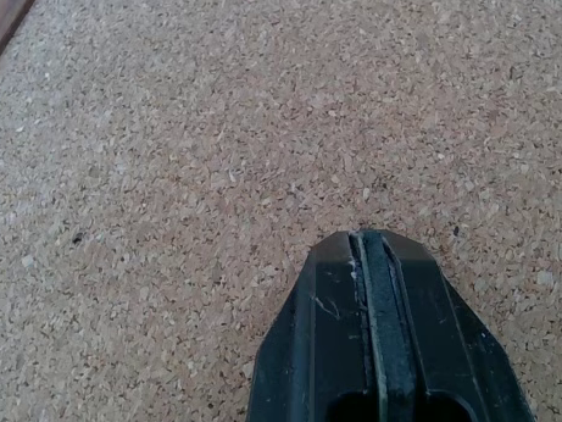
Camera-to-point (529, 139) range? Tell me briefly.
Somewhere near 4.2in.
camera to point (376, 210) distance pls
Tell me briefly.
I'd say 4.2in.
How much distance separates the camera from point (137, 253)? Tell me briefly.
The depth is 4.5in.
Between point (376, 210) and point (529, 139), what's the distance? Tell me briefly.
Straight line: 1.6in.
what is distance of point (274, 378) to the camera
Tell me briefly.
About 2.6in.
